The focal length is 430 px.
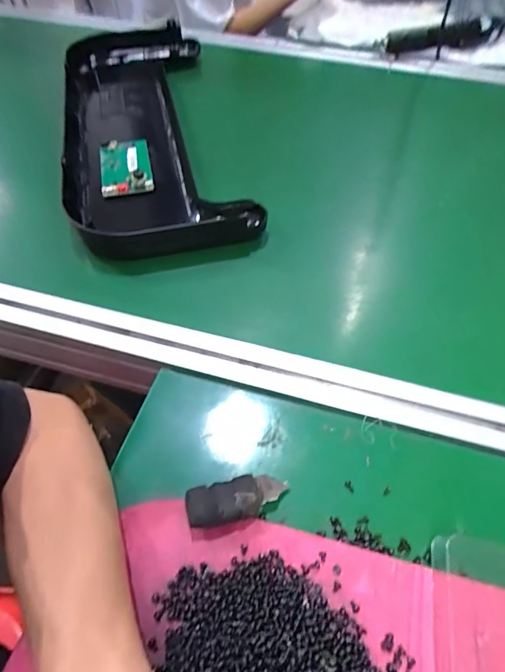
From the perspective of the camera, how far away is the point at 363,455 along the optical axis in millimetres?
331

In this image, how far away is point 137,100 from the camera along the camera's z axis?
2.190 ft

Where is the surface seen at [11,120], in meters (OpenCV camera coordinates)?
(-0.538, -0.480, 0.957)

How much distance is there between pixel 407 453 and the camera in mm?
331

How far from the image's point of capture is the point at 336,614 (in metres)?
0.265

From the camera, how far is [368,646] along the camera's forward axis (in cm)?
25.7

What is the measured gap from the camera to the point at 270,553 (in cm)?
28.4

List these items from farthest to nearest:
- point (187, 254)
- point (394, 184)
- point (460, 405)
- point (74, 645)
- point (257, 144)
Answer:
point (257, 144), point (394, 184), point (187, 254), point (460, 405), point (74, 645)

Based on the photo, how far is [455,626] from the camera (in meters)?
0.262

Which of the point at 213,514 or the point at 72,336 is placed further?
the point at 72,336

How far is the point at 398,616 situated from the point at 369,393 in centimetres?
16.2

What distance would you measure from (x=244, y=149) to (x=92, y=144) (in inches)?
14.31

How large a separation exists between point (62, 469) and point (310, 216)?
41.6 cm

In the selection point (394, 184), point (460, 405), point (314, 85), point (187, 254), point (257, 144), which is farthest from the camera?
point (257, 144)

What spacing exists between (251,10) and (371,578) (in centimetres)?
101.9

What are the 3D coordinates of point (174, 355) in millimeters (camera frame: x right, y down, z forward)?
(-71, 17, 389)

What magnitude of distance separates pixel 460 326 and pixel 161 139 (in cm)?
53.9

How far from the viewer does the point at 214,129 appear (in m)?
0.857

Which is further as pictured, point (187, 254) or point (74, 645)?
point (187, 254)

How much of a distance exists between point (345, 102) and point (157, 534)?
806mm

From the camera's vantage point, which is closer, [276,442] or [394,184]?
[276,442]

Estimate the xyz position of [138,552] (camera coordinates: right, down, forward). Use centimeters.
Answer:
(-7.7, 14.6, 28.8)

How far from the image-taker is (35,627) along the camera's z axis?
8.80 inches
